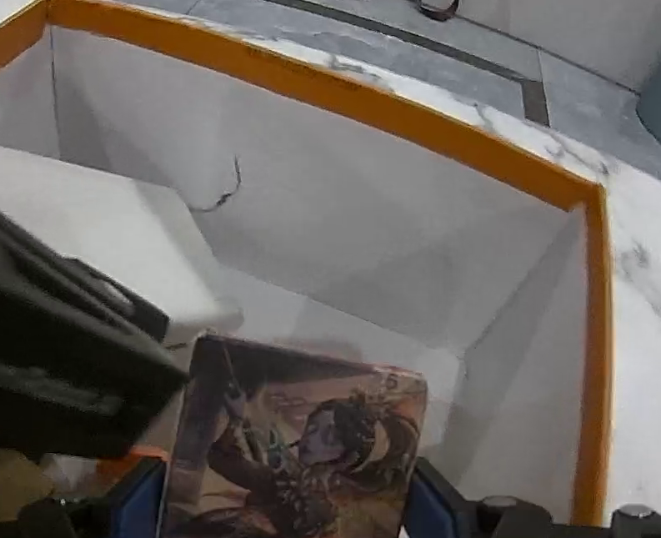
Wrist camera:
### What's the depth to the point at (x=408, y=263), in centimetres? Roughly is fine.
About 25 cm.

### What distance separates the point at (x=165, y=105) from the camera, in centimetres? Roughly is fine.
About 23 cm.

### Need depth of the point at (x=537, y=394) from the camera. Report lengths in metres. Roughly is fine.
About 0.18 m.

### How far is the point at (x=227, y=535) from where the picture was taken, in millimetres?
About 115 mm.

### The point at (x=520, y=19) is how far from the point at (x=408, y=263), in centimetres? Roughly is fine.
About 143 cm.

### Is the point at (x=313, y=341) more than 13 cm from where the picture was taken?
Yes.

